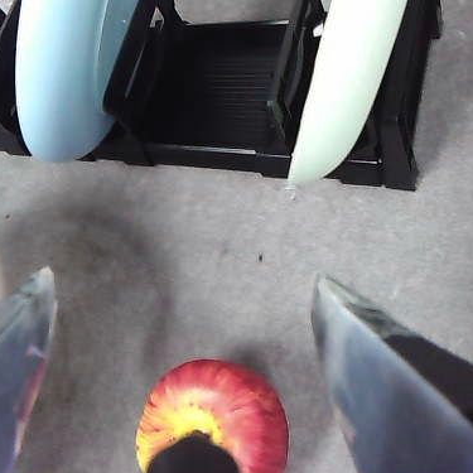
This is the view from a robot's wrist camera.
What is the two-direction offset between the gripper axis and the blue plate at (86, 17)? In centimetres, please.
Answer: Left by 4.8 cm; up by 4.6 cm
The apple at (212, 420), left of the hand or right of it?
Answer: Right
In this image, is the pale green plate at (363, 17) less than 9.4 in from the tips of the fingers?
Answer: Yep
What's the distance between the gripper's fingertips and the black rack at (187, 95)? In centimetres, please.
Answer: 30.2 cm
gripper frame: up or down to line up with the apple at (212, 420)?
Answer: Down
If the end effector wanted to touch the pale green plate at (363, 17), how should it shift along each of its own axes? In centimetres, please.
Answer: Right by 6.4 cm; up by 5.3 cm; forward by 9.4 cm
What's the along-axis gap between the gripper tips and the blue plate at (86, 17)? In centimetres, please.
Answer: 17.8 cm
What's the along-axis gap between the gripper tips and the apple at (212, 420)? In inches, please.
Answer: 3.4 in
